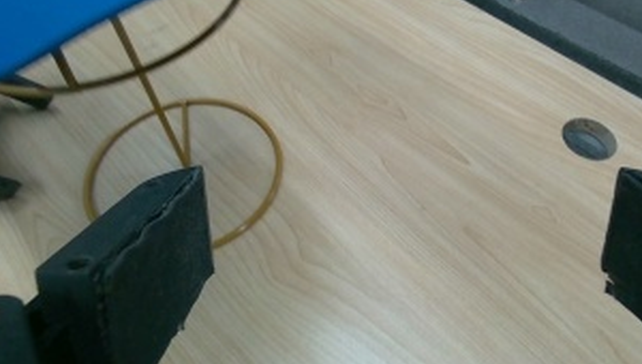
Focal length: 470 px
Estimate the camera's range to the spot at [217, 326].
Options: 32cm | 48cm
32cm
Estimate the camera's range to the spot at [11, 114].
Options: 44cm | 75cm
44cm
Estimate the camera's range to the spot at [304, 238].
Options: 36cm | 21cm
36cm
Estimate the camera's range to the spot at [476, 1].
Options: 147cm | 71cm
147cm
